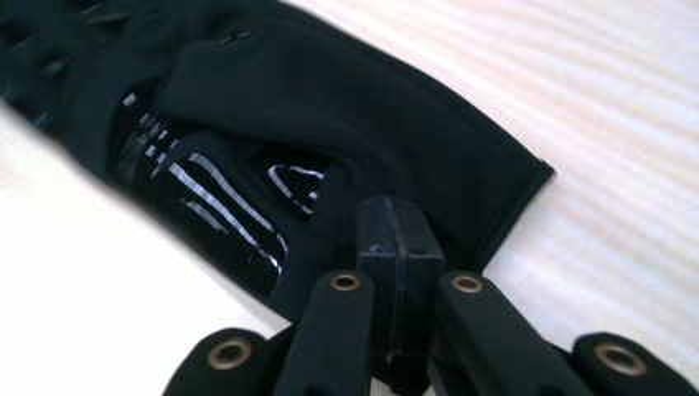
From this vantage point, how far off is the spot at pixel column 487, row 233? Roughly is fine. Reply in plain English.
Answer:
Looking through the camera, the spot at pixel column 487, row 233 is about 10 cm away.
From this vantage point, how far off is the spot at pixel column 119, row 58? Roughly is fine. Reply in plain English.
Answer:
Looking through the camera, the spot at pixel column 119, row 58 is about 14 cm away.
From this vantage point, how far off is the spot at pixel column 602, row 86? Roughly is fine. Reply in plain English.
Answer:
Looking through the camera, the spot at pixel column 602, row 86 is about 14 cm away.
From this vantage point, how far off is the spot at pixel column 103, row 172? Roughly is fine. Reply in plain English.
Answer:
Looking through the camera, the spot at pixel column 103, row 172 is about 11 cm away.
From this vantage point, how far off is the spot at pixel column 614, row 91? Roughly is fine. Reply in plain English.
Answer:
Looking through the camera, the spot at pixel column 614, row 91 is about 14 cm away.
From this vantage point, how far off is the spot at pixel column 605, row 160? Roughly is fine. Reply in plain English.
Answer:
Looking through the camera, the spot at pixel column 605, row 160 is about 13 cm away.
